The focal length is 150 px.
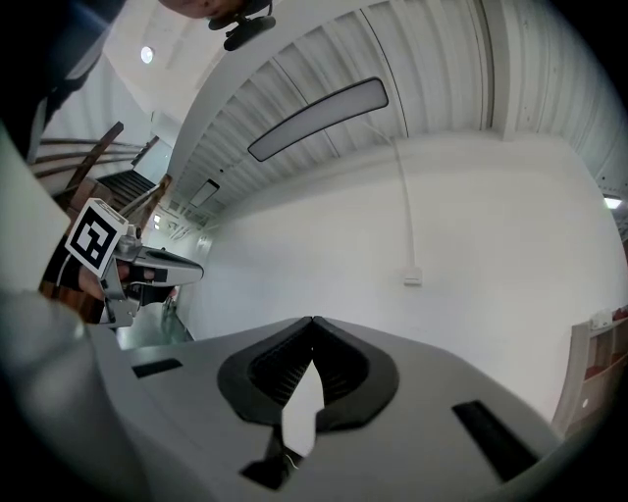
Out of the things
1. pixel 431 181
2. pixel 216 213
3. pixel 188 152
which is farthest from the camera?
pixel 216 213

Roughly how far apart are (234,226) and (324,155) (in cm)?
165.5

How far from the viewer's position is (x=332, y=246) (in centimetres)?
101.4

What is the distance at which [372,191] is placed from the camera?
100.9 cm

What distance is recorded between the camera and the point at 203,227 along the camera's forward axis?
332.2cm

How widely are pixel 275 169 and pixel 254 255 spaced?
113.3cm

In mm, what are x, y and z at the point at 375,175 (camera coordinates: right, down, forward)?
(489, -581, 1056)

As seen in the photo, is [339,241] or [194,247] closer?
[339,241]

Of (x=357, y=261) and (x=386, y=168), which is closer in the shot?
(x=357, y=261)

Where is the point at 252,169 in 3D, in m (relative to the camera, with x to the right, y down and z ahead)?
(-0.829, -1.078, 1.795)

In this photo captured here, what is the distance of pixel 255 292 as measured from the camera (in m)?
1.254

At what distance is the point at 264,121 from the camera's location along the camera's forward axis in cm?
114.6

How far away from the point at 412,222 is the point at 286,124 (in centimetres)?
107.4

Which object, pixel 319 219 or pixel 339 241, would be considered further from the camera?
pixel 319 219

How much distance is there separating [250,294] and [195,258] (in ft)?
8.463

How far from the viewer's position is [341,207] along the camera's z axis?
1.106m

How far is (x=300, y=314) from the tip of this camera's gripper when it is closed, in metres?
0.912

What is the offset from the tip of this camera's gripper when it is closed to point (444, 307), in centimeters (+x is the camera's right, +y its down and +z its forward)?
(61.2, 22.2, 42.2)

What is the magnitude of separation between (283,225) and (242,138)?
1.140m

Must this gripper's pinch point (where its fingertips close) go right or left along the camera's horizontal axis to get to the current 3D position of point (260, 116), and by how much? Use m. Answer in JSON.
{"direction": "left", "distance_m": 0.503}

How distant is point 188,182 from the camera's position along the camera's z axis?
7.353 feet

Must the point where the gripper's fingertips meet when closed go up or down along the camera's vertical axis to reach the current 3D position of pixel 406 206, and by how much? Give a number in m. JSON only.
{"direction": "up", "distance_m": 0.316}

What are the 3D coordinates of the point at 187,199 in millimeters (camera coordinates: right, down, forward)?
(-2930, -1138, 2753)

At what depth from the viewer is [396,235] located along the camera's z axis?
2.605ft

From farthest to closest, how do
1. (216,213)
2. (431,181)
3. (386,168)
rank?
(216,213)
(386,168)
(431,181)

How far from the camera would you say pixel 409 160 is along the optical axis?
0.929 meters

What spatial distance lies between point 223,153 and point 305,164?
1.121 m
